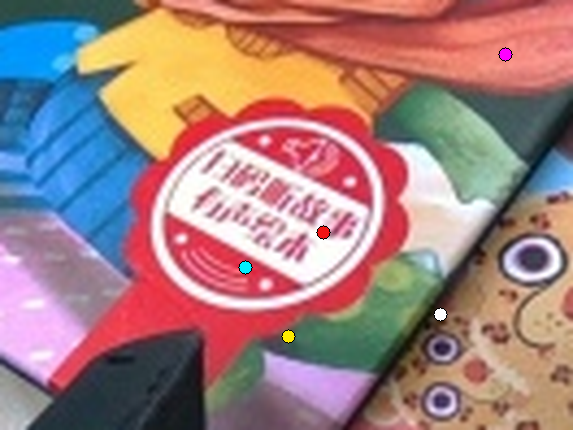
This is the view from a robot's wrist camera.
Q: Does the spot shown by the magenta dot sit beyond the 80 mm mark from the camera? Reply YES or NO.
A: YES
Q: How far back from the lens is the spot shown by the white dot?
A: 120 mm
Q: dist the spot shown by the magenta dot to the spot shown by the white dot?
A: 43 mm
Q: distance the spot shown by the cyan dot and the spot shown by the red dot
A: 10 mm
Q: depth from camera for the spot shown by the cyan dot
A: 109 mm
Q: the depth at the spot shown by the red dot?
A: 111 mm
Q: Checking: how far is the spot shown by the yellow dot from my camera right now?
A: 104 mm
